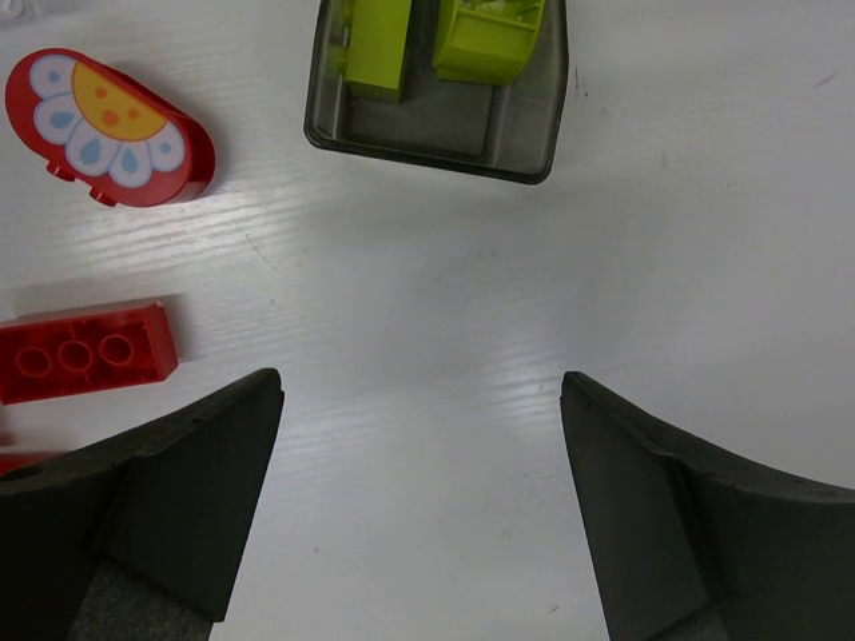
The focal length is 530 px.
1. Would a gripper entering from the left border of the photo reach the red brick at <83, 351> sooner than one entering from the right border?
Yes
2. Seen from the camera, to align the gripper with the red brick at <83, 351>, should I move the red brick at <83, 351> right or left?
Right
